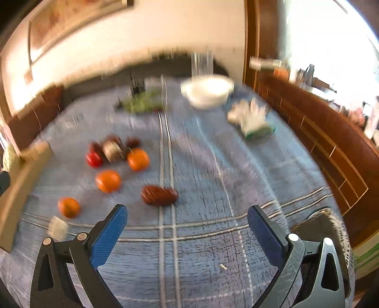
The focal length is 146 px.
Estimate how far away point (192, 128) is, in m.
0.28
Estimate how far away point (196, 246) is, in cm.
13.6
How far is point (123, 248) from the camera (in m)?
0.13
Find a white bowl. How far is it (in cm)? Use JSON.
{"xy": [207, 91], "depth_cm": 41.1}
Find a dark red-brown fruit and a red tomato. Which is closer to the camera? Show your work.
Dark red-brown fruit: at (159, 195), depth ≈ 16.7 cm
Red tomato: at (94, 159), depth ≈ 21.6 cm
Depths: 16.7 < 21.6
Closer to the camera: dark red-brown fruit
